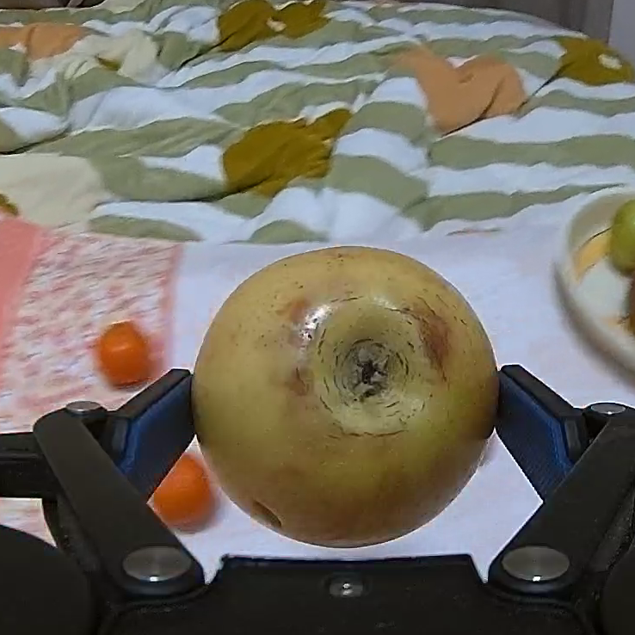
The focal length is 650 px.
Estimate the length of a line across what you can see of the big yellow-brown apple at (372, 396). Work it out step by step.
True size ≈ 6.3 cm
Edges: (192, 396), (496, 396)
Size in pixels = 496 - 192 = 304 px
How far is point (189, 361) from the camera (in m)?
0.371
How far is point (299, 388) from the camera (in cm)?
11.6
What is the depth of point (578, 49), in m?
1.192
